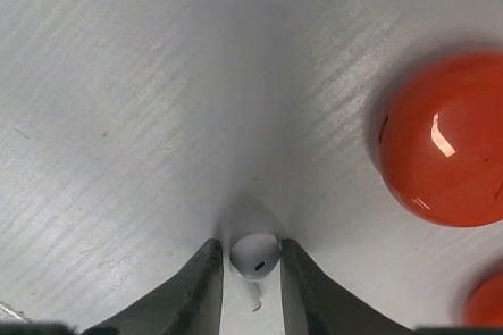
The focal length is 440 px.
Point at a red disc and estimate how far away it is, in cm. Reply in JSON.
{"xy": [477, 134], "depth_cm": 11.0}
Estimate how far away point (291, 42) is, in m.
0.12
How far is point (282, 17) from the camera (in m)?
0.12
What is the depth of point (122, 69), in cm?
12.2
